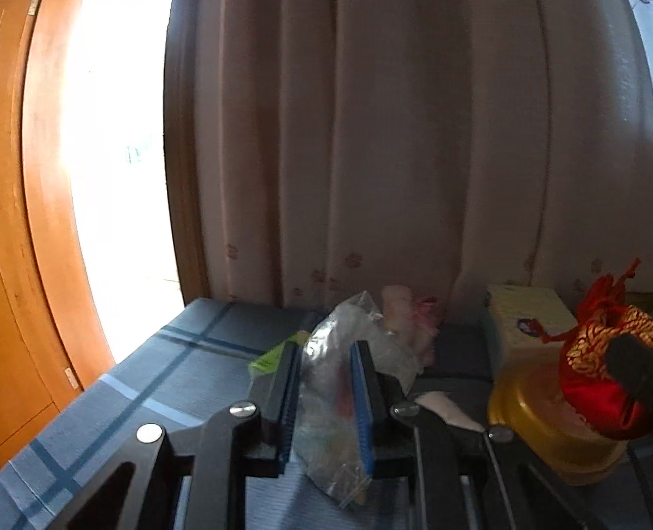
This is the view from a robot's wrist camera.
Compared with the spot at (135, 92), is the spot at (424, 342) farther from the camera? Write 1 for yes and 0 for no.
0
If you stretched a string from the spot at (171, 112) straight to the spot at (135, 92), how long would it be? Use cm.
51.3
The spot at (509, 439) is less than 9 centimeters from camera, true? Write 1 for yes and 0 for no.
1
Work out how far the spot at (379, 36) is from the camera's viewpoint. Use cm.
22.2
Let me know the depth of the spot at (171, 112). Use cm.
36.4
